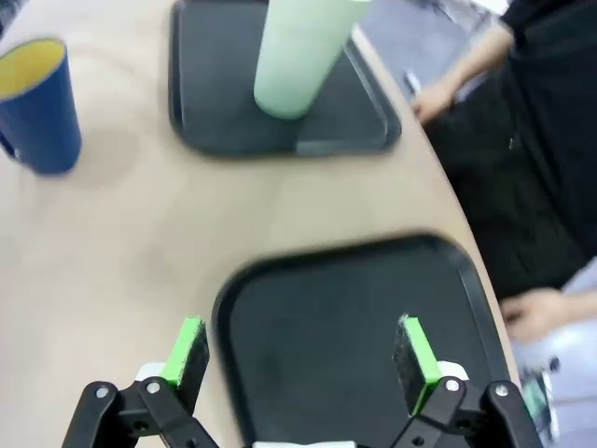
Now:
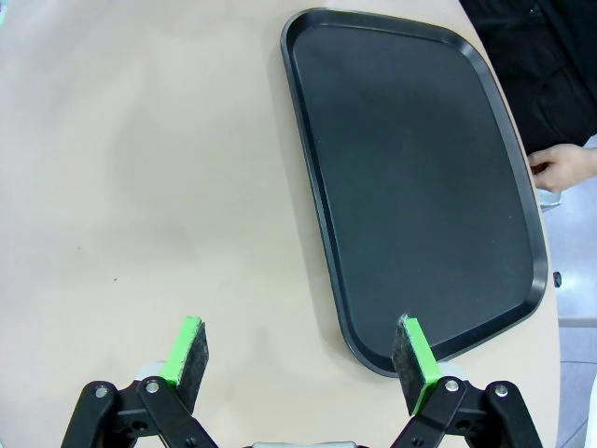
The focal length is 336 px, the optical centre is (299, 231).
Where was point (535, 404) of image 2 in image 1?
out of view
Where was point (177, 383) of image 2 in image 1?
on the gripper
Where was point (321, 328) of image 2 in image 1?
out of view
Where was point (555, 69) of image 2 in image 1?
[538, 213]
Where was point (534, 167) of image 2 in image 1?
[511, 316]
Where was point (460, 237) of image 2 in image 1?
out of view
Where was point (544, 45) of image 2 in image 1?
[526, 185]
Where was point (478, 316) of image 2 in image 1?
out of view
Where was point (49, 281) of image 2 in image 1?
out of view
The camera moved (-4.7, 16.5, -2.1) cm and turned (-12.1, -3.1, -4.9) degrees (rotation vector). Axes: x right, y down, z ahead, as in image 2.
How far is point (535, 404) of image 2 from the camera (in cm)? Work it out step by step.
Same point in image 1: out of view, so can't triangulate
Estimated depth: about 29.3 cm
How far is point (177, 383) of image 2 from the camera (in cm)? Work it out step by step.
Same point in image 1: it moves with the camera, so can't triangulate
Estimated depth: about 9.3 cm
